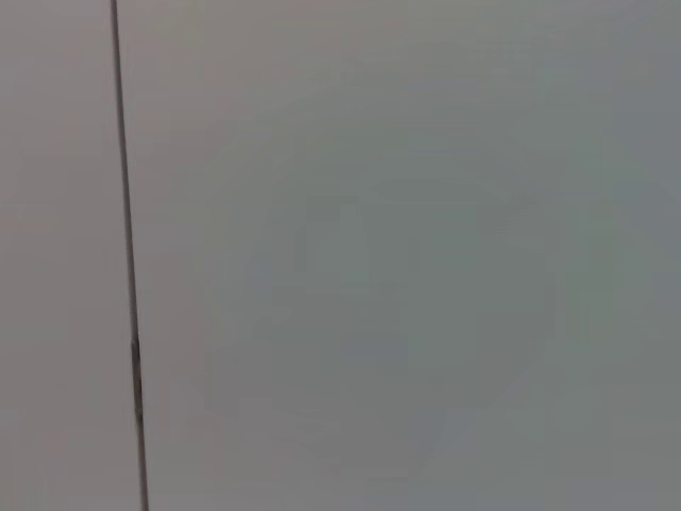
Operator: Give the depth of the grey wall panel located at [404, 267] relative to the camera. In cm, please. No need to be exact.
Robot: Maybe 36 cm.
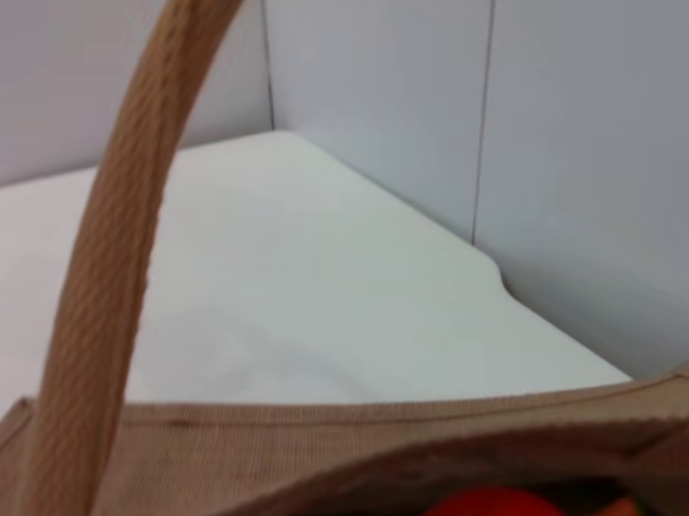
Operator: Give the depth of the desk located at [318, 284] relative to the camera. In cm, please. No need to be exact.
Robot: Maybe 54 cm.
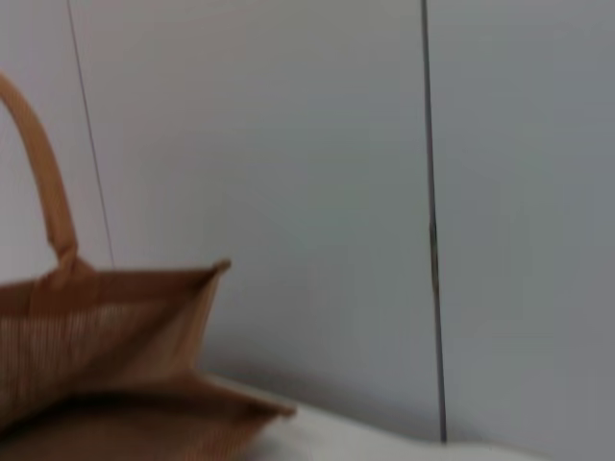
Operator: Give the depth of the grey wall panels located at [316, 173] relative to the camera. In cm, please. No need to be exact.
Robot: Maybe 46 cm.
